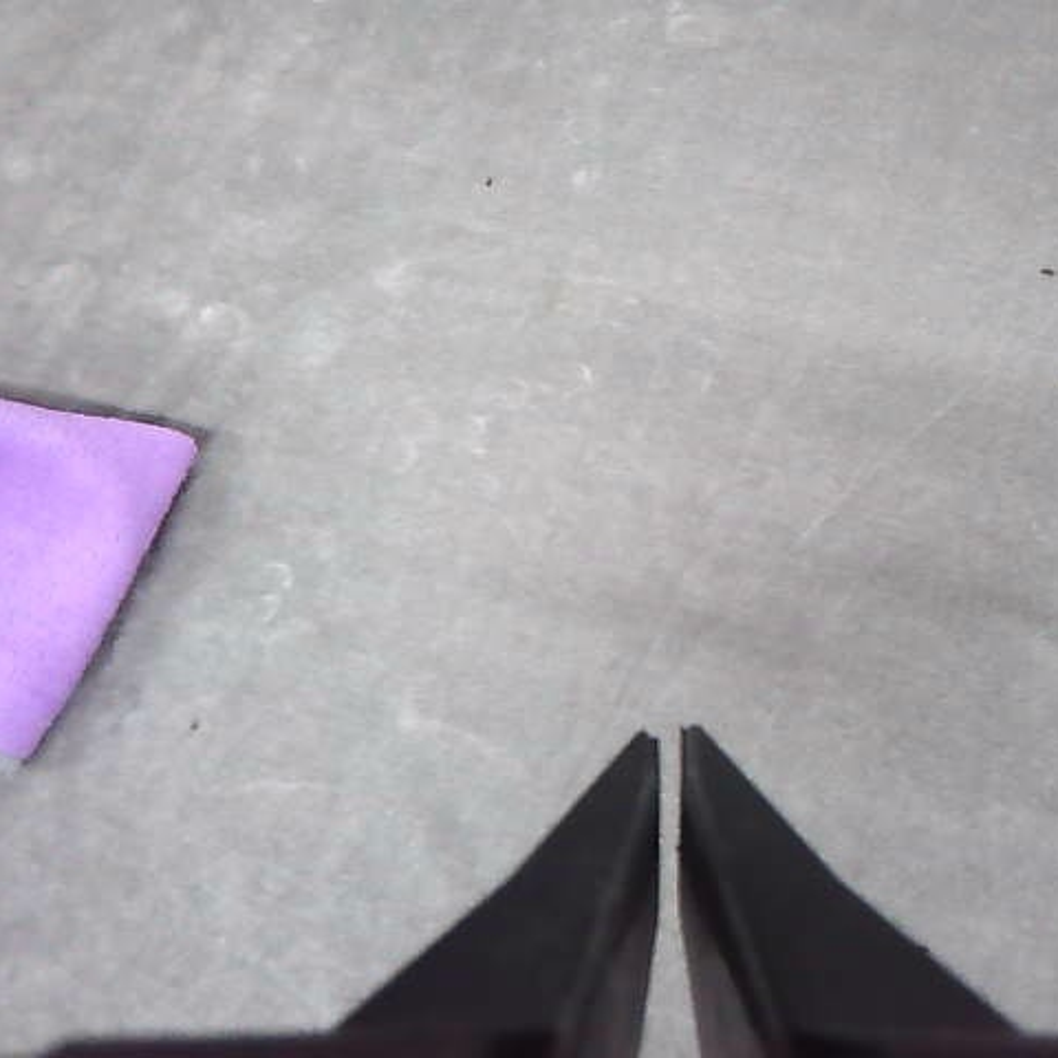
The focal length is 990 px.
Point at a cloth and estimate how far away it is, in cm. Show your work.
Pixel: (58, 497)
Opposite edges: (12, 759), (72, 414)
Size in the image = √((72 − 12)² + (759 − 414)²) = 350 px
Real size ≈ 11.8 cm
Distance from the camera = focal length × real size / size in the image = 990 × 11.8 / 350 = 33.4 cm
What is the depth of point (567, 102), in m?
0.43
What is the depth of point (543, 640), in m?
0.34
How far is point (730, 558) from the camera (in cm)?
34.9
